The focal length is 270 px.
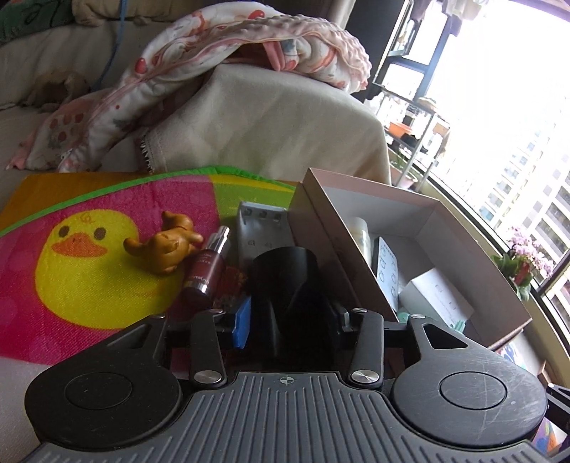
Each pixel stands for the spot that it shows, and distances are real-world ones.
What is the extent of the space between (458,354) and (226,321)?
0.082 meters

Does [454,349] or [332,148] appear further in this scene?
[332,148]

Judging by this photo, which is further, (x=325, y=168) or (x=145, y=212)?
(x=325, y=168)

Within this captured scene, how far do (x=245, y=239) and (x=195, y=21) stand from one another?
332 millimetres

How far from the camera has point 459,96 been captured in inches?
72.85

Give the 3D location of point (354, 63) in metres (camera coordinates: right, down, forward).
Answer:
(0.111, -0.275, 0.353)

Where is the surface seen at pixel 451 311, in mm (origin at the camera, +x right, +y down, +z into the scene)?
(156, 72, 208)

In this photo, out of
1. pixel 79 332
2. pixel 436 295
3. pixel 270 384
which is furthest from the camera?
pixel 436 295

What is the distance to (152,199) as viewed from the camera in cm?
23.6

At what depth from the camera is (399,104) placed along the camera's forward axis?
2.185 metres

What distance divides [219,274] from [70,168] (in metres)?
0.291

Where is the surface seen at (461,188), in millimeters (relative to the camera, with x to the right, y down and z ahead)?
(1609, -430, 2019)

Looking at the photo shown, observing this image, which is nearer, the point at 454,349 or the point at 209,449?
the point at 209,449

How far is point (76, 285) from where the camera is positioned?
13.9 centimetres

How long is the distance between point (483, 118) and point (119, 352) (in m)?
2.684

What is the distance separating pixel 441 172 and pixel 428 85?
88.6 centimetres

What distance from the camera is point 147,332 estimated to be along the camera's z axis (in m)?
0.080

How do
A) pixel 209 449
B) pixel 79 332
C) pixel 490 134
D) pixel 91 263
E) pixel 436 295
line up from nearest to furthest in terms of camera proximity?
pixel 209 449
pixel 79 332
pixel 91 263
pixel 436 295
pixel 490 134

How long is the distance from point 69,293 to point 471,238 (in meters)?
0.382

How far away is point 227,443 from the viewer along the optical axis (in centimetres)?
4.0

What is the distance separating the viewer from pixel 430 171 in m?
2.030

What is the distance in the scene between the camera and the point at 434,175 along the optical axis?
211.0cm

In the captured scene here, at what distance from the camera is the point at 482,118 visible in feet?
5.666
